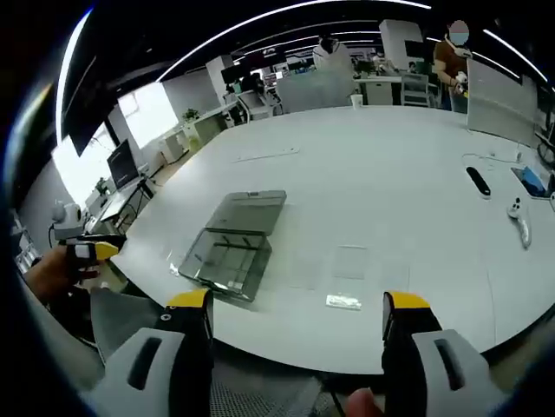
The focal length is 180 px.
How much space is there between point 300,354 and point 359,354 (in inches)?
3.12

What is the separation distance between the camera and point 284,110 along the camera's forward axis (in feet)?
3.741

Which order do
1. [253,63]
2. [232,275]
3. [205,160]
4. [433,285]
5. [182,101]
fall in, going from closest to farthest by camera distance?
[433,285] → [232,275] → [205,160] → [253,63] → [182,101]

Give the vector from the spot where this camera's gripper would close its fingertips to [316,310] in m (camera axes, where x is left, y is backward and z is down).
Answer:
(-0.024, -0.109, 0.087)

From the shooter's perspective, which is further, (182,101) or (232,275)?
(182,101)

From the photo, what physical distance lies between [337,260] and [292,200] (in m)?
0.191

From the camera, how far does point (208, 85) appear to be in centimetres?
462.8

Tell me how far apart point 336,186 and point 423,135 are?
18.49 inches

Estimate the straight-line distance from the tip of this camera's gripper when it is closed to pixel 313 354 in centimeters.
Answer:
14.9

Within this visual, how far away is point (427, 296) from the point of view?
194mm

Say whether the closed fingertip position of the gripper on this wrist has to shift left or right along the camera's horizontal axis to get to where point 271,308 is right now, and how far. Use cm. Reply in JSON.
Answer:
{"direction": "left", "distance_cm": 4.2}

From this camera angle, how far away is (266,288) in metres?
0.282

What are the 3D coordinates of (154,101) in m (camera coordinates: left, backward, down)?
(3.739, -3.223, -3.016)

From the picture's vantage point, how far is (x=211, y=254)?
1.200 ft

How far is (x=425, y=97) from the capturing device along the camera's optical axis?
1790 millimetres

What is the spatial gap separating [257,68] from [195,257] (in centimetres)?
316.4

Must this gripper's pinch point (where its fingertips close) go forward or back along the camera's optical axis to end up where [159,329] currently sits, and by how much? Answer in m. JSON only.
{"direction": "back", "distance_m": 0.073}

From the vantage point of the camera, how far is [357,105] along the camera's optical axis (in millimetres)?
857

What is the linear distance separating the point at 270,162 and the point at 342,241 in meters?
0.393

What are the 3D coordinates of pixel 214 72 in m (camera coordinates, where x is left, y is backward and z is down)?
(2.521, -4.272, -4.537)

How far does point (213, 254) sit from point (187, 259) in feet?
0.203

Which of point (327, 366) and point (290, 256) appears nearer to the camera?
point (327, 366)

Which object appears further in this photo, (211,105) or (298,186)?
(211,105)

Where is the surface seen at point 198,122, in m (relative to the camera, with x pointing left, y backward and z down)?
(2.117, -3.373, -2.027)

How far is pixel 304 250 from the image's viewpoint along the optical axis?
0.319 meters

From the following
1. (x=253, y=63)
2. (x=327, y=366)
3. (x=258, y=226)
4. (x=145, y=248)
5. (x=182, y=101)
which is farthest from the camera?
(x=182, y=101)

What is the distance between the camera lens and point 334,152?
1.786ft
